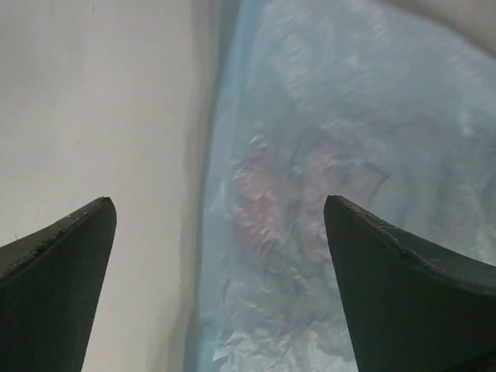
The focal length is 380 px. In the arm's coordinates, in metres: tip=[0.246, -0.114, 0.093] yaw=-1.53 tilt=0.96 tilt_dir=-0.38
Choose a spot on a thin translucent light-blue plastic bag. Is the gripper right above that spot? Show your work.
Thin translucent light-blue plastic bag: pixel (373, 113)
Where the gripper would land: (154, 190)
Offset right in the image ~ 0.177 m
Offset up in the image ~ 0.050 m
Image right, in the arm's axes = (cos(yaw), sin(yaw)) = (cos(-1.53), sin(-1.53)) = (0.041, -0.999)
Image up, in the arm's axes = (-sin(yaw), cos(yaw)) = (0.999, 0.041)
Move = offset right * image right + offset up * image up = 0.177 * (0.041, -0.999) + 0.050 * (0.999, 0.041) = (0.057, -0.175) m
New position = tip + move = (0.246, -0.114) + (0.057, -0.175) = (0.303, -0.289) m
Distance to move = sqrt(0.057**2 + (-0.175)**2) = 0.184 m
Lined up (within 0.02 m)? 0.184 >= 0.02, so no
